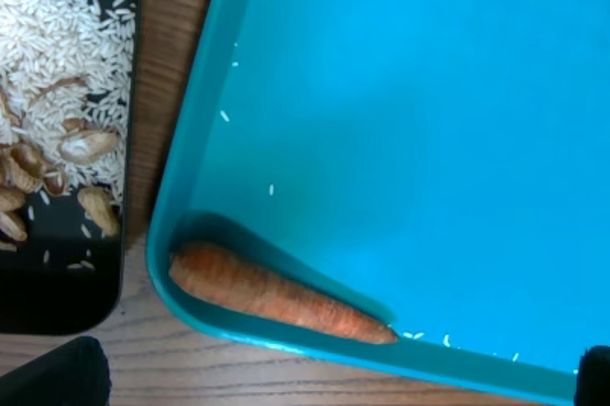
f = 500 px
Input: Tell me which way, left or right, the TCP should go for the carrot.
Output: Left, that's it.
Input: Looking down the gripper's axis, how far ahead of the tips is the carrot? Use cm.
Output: 12.1 centimetres.
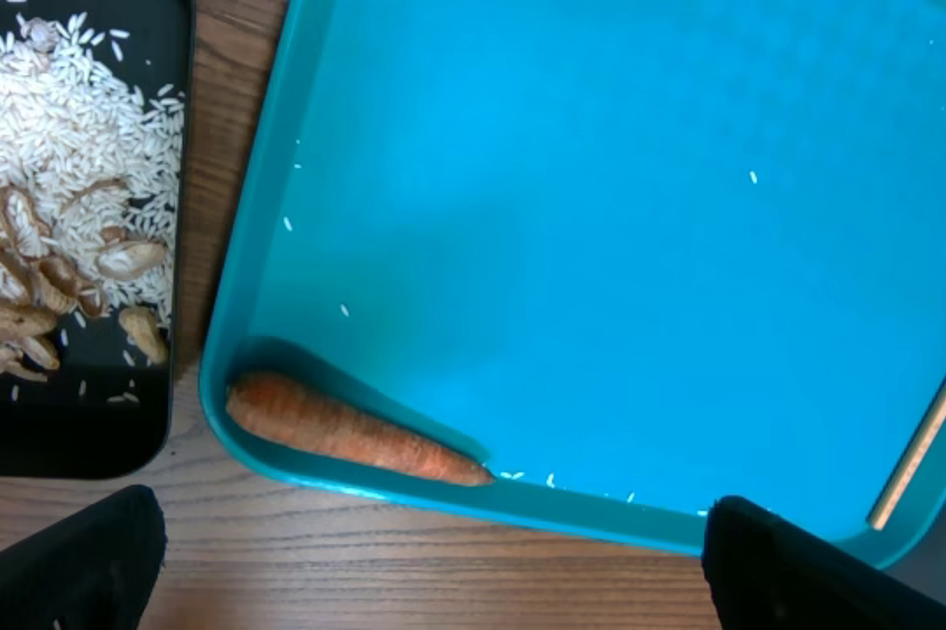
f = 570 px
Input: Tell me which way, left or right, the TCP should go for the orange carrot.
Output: Left, that's it.
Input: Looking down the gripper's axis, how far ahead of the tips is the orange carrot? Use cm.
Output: 12.4 centimetres.
